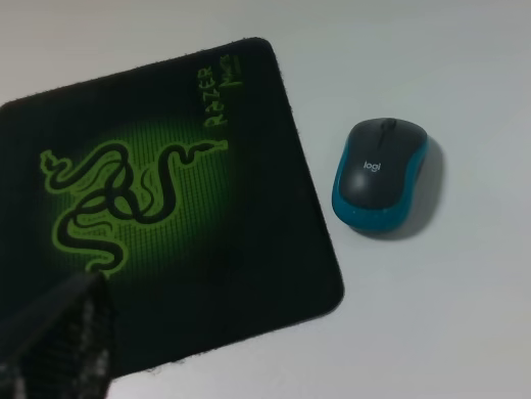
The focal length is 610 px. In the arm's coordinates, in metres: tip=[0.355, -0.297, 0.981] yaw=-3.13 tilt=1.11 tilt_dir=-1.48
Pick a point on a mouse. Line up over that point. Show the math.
Mouse: at (384, 152)
Where the gripper would land: below the image
Offset right in the image ≈ 0.003 m
Offset up in the image ≈ 0.213 m
Image right, in the arm's axes = (cos(yaw), sin(yaw)) = (cos(-3.13), sin(-3.13)) = (-1.000, -0.012)
Image up, in the arm's axes = (-sin(yaw), cos(yaw)) = (0.012, -1.000)
Move = offset right · image right + offset up · image up = 0.003 · (-1.000, -0.012) + 0.213 · (0.012, -1.000) = (0.000, -0.213) m
Goal = tip + move = (0.355, -0.297) + (0.000, -0.213) = (0.355, -0.510) m
Length of the move = √(0.000² + (-0.213)²) = 0.213 m
Lined up before moving (within 0.02 m)? 0.213 ≥ 0.02, so no
